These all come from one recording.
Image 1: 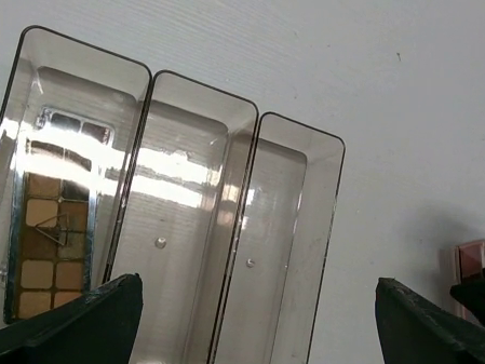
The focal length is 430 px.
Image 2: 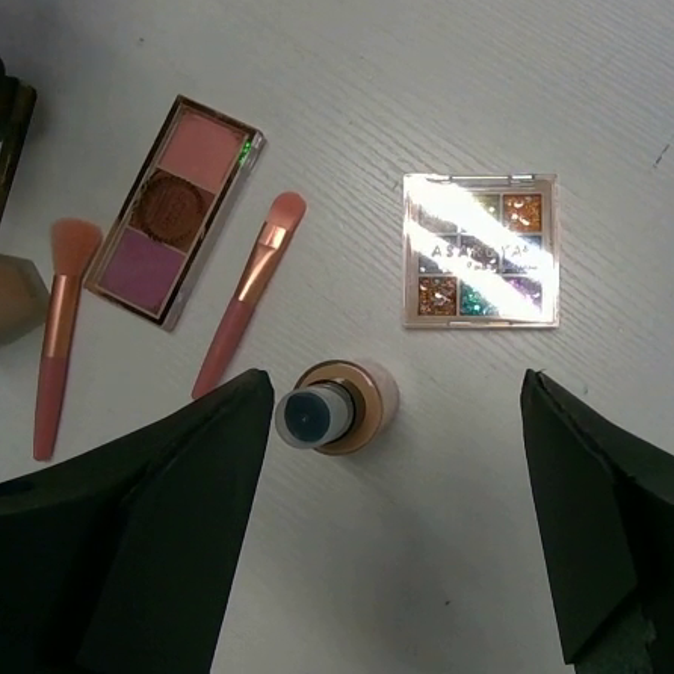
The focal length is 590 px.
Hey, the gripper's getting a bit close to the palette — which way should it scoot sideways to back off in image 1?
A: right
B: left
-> A: right
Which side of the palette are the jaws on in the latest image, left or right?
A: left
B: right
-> A: left
